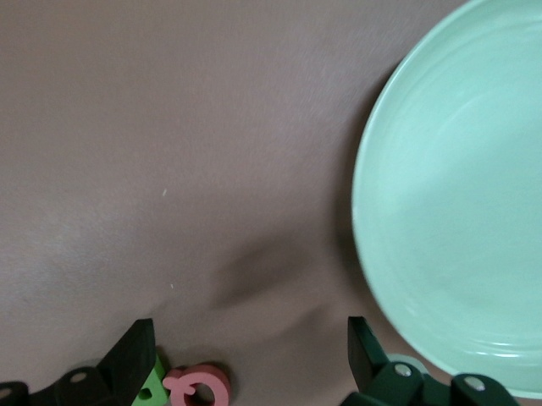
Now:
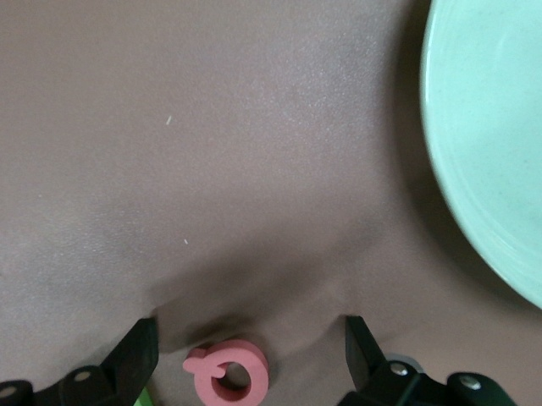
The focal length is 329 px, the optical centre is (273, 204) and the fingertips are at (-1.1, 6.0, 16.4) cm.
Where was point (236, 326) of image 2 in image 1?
[206, 353]
